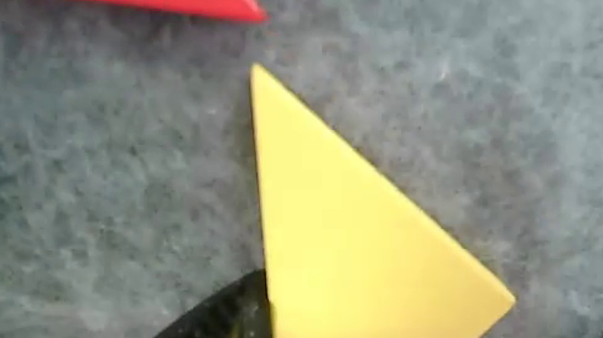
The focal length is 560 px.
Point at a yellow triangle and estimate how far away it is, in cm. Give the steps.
Position in the image: (380, 299)
Endpoints: (267, 285), (483, 267)
Size in pixels = √((483 - 267)² + (285 - 267)²) = 217 px
True size ≈ 4.3 cm
Distance = focal length · true size / size in pixels = 560 · 4.3 / 217 = 11.1 cm
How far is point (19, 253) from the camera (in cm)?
11.2
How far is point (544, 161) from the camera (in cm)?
11.6
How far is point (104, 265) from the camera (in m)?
0.115
